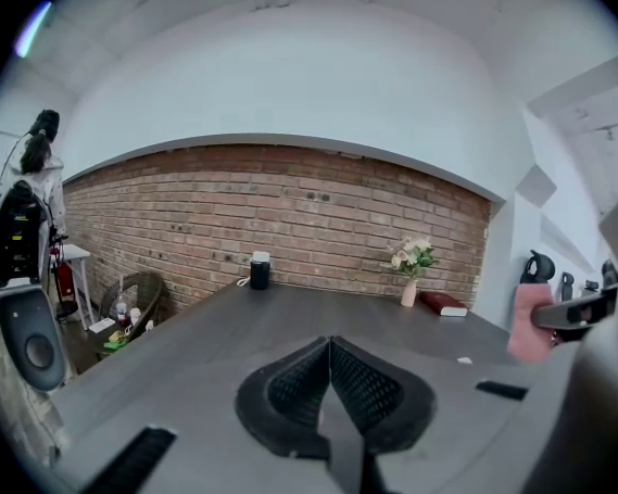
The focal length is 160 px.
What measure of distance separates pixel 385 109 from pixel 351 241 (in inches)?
25.61

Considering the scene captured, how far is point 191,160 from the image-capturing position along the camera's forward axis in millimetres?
796

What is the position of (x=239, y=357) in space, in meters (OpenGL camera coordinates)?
(-0.148, -0.225, -0.288)

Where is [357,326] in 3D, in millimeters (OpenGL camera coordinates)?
(149, -247, -461)

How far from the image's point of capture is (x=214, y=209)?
804 millimetres

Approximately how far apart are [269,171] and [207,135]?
35.1 cm

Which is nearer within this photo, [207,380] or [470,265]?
[207,380]

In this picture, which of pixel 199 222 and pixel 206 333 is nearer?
pixel 206 333

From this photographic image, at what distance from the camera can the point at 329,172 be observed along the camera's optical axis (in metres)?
0.750

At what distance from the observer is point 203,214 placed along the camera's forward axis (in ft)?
2.659

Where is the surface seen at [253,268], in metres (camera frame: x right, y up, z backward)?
(-0.232, -0.090, -0.672)

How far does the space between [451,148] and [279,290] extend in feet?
3.501

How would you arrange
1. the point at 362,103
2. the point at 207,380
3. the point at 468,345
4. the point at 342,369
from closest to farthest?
1. the point at 342,369
2. the point at 207,380
3. the point at 468,345
4. the point at 362,103

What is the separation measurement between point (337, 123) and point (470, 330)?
3.269 ft

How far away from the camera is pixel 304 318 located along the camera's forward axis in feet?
1.599

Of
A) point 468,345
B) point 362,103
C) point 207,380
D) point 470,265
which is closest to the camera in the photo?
point 207,380

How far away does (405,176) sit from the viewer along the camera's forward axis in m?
0.721

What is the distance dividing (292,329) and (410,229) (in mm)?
717

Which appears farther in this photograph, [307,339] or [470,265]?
[470,265]

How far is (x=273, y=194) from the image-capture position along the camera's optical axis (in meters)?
0.777

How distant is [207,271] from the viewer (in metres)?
0.829

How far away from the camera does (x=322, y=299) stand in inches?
26.01

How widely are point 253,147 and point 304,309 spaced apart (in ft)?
2.669
